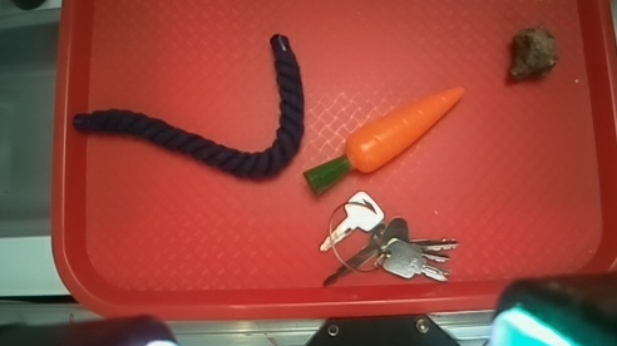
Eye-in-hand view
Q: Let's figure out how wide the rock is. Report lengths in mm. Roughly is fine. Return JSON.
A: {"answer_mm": 32}
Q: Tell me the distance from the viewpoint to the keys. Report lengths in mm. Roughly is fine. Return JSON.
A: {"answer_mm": 287}
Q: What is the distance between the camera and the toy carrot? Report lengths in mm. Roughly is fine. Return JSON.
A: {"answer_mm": 283}
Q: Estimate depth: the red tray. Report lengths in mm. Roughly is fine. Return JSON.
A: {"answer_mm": 312}
